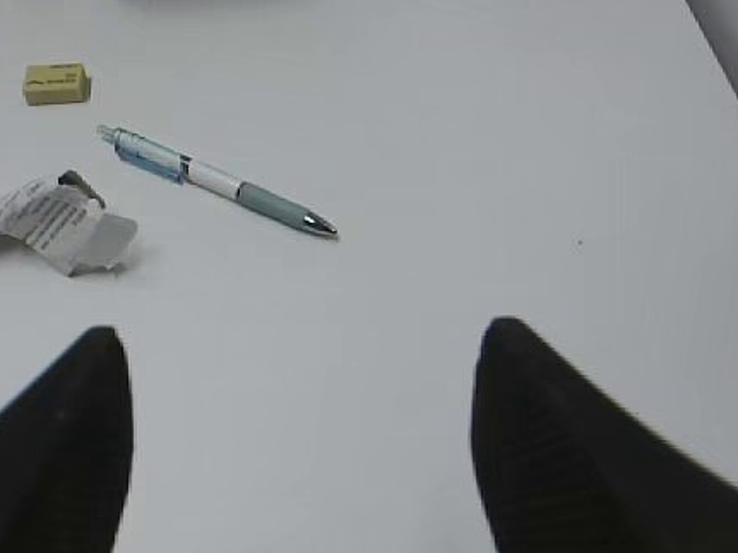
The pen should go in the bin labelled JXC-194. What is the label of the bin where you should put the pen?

JXC-194

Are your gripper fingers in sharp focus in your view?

No, they look blurry.

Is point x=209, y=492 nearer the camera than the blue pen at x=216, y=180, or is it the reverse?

Point x=209, y=492

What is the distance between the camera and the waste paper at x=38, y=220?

382 millimeters

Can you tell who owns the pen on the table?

No, I can't tell who owns the pen from this photo.

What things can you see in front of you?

I can see a pen, a small yellow block, a crumpled piece of printed paper and my two dark gripper fingers over a white surface.

